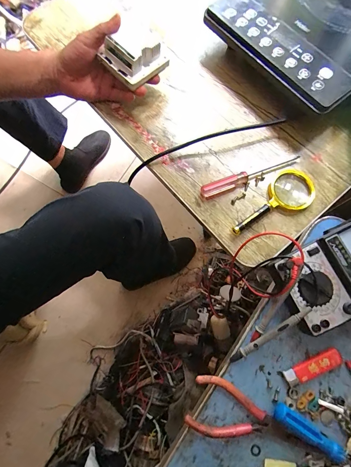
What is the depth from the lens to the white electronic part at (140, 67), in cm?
40.9
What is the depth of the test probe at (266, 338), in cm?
35.2
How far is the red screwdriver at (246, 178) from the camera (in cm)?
41.6
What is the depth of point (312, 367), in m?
0.352
